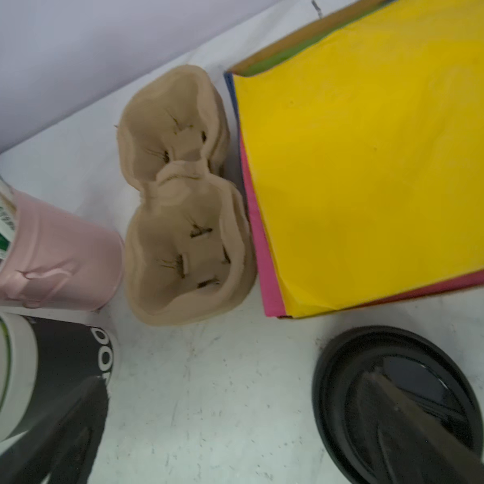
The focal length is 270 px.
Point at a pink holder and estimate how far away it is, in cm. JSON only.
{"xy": [58, 269], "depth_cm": 22.4}
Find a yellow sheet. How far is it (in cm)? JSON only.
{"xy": [432, 138], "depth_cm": 17.4}
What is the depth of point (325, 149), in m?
0.200
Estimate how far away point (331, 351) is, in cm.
17.7
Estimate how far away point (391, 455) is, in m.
0.081
